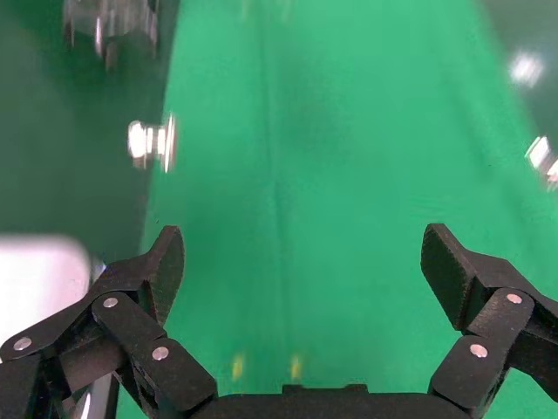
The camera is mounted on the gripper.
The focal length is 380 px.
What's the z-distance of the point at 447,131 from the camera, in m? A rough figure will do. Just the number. 0.58
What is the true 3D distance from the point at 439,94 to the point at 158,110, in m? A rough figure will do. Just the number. 0.45
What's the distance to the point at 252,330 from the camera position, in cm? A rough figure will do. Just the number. 43
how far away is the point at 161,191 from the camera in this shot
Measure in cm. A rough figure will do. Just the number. 52
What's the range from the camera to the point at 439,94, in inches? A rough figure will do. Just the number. 24
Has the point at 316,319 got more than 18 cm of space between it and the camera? yes
